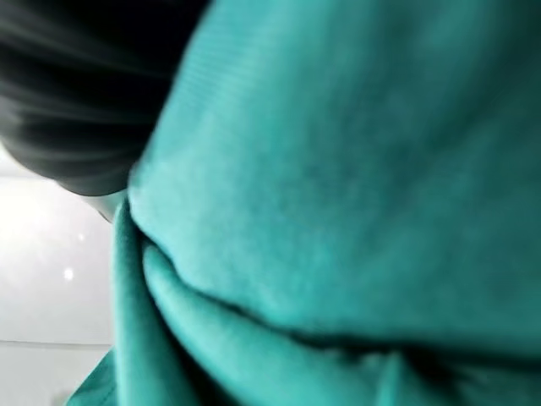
(1) Checking: how far is pixel (166, 370) from my camera right now in cm? Answer in JSON.
Solution: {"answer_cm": 6.3}
(2) What is the depth value of pixel (365, 337) in cm? Answer in JSON.
Solution: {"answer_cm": 6.0}
(3) What distance is pixel (357, 266) from the camera at in cm? Answer in JSON.
Solution: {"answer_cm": 6.1}
(4) what is distance of pixel (226, 229) to the camera
(in cm) Answer in JSON.
Solution: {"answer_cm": 7.1}
(5) depth of pixel (304, 181)
(in cm) Answer in JSON.
Solution: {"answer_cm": 6.2}
